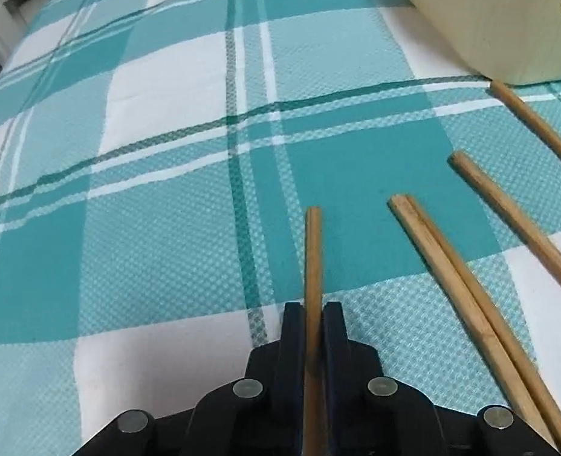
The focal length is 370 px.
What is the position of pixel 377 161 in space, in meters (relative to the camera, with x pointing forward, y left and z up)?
(0.151, -0.040, 0.028)

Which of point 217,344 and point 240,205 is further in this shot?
point 240,205

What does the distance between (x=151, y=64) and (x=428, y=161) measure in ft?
0.591

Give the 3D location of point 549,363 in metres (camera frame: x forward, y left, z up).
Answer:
(0.100, -0.093, -0.049)

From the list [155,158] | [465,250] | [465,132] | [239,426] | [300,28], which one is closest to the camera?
[239,426]

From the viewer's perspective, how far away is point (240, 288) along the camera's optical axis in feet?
0.447

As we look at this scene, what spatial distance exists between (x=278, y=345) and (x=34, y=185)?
0.182 m

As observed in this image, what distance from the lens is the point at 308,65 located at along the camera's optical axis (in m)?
0.187

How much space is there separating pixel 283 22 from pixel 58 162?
0.163m

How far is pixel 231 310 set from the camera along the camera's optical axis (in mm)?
133

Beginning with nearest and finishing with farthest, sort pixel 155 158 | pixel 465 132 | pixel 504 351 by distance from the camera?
pixel 504 351, pixel 465 132, pixel 155 158

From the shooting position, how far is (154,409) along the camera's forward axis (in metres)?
0.120

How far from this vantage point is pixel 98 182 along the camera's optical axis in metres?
0.175

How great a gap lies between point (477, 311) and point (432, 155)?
0.070 metres

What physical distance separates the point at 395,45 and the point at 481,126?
7.2 cm

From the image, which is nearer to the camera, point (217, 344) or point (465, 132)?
point (217, 344)

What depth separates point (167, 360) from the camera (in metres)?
0.128

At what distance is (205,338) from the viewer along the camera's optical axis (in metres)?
0.129

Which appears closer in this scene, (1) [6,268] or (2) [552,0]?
(2) [552,0]

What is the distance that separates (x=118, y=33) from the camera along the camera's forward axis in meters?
0.251

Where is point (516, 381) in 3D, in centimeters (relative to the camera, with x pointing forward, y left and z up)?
(9.9, -7.8, -5.3)

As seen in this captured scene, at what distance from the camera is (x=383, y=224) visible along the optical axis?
13.8 cm

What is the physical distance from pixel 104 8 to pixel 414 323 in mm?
371
